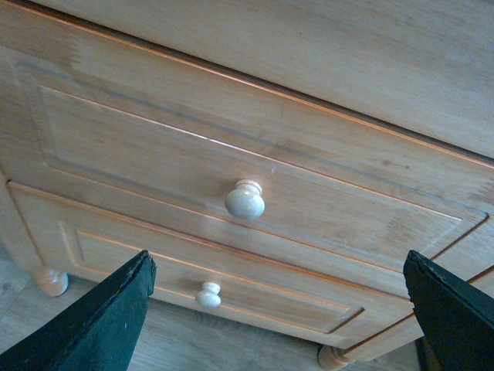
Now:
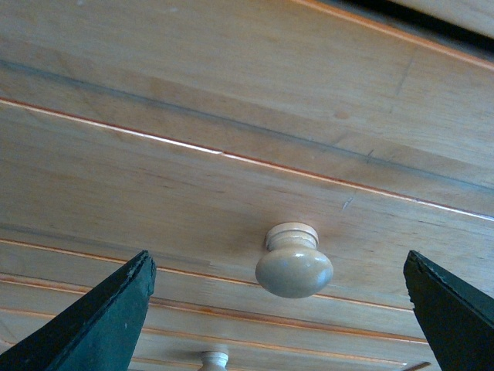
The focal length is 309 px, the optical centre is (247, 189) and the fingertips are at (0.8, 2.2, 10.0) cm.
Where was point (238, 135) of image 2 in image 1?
[216, 131]
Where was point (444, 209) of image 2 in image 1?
[324, 177]
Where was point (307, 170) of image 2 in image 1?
[250, 150]
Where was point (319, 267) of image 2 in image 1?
[255, 201]
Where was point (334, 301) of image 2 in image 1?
[282, 240]
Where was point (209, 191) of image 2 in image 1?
[203, 158]
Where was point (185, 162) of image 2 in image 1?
[192, 142]
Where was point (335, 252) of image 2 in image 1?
[273, 201]
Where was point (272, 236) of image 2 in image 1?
[236, 186]
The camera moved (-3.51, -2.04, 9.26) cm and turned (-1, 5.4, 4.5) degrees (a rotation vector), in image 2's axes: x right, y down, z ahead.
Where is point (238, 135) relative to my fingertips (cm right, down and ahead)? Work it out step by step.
Match in image 1: (216, 131)
Lens distortion: small
Corrected for the turn = (216, 131) rotated by (1, -5.4, -4.5) degrees = (181, 128)
Parallax in x = 181 - 238 = -57 px
Pixels from centre = 181 - 247 = -66 px
Depth = (focal length · move right - pixels from centre · move ahead) / parallax = (309 · (-3.51) - (-66) · 9.26) / (-57) = (-1084.59 - (-611.16)) / (-57) = -473.43 / (-57) = 8.3 cm
Right of the camera = (x - centre x) · depth / focal length = (238 - 247) · 8.3 / 309 = -0.2 cm
Down from the camera = (y - centre y) · depth / focal length = (135 - 189) · 8.3 / 309 = -1.5 cm
Offset = (right, down, depth) - fingertips = (-0.2, -1.5, 8.3) - (0.8, 2.2, 10.0) = (-1.0, -3.7, -1.7) cm
Between the fingers? no
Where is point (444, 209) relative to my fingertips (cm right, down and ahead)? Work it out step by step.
Match in image 1: (324, 177)
Lens distortion: small
Corrected for the turn = (324, 177) rotated by (1, -5.4, -4.5) degrees = (292, 167)
Parallax in x = 292 - 444 = -152 px
Pixels from centre = 292 - 247 = 45 px
Depth = (focal length · move right - pixels from centre · move ahead) / parallax = (309 · (-3.51) - 45 · 9.26) / (-152) = (-1084.59 - 416.7) / (-152) = -1501.29 / (-152) = 9.9 cm
Right of the camera = (x - centre x) · depth / focal length = (444 - 247) · 9.9 / 309 = 6.3 cm
Down from the camera = (y - centre y) · depth / focal length = (209 - 189) · 9.9 / 309 = 0.6 cm
Offset = (right, down, depth) - fingertips = (6.3, 0.6, 9.9) - (0.8, 2.2, 10.0) = (5.5, -1.6, -0.1) cm
Between the fingers? no
